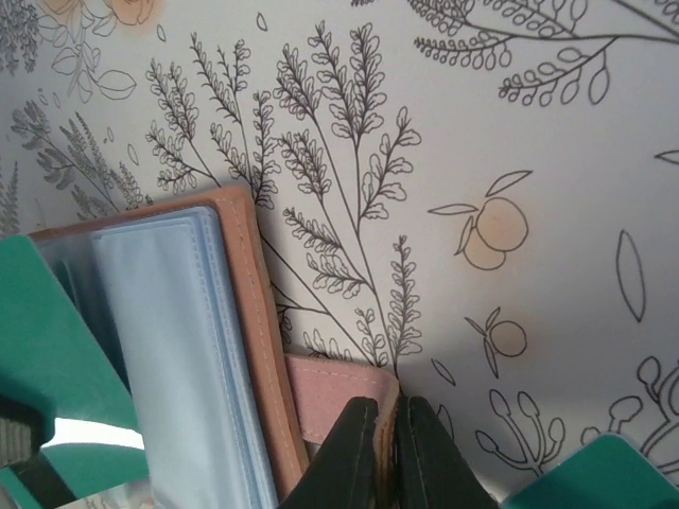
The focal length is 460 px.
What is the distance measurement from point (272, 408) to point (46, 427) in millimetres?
87

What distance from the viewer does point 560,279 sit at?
0.233 feet

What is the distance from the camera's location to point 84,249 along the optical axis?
16.1 centimetres

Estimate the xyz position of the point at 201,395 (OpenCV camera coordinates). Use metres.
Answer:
(-0.037, 0.038, 0.128)

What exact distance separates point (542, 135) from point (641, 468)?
56 mm

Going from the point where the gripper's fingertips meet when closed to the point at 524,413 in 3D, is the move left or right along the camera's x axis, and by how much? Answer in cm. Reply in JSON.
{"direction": "right", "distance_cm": 2.2}

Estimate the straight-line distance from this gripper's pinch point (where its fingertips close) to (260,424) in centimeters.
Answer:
4.1

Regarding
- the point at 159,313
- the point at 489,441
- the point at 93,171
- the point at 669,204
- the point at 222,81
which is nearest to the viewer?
the point at 669,204

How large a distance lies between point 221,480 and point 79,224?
0.319ft

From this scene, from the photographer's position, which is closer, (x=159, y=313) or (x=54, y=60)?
(x=159, y=313)

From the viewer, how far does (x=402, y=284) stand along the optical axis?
0.091 meters

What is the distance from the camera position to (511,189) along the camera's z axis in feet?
0.241

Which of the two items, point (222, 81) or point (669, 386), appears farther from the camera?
point (222, 81)

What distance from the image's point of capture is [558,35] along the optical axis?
2.56 inches

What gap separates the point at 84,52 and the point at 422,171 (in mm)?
123

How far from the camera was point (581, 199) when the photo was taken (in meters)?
0.067

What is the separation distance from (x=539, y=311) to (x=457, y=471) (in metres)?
0.030

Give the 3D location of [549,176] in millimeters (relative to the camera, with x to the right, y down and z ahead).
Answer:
(33, -12, 69)

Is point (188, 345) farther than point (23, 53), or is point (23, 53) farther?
point (23, 53)

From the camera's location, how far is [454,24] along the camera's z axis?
2.93 inches

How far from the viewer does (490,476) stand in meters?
0.086

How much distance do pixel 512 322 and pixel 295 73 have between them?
0.067m

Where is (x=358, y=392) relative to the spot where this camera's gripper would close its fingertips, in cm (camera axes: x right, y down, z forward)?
(-0.7, -0.4, 0.7)

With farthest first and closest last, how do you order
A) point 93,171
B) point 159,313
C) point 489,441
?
1. point 93,171
2. point 159,313
3. point 489,441

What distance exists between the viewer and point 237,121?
11.2 centimetres

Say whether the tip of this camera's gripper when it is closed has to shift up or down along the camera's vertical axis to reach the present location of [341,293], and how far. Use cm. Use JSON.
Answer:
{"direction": "up", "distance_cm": 2.6}

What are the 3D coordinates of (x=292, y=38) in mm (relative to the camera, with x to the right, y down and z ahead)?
(-10, -45, 97)
